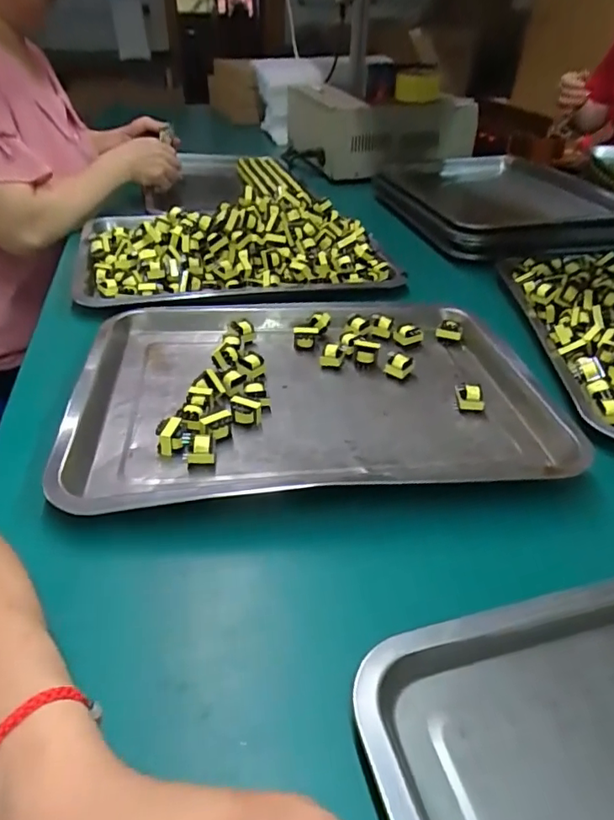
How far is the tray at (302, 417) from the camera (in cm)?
46.7
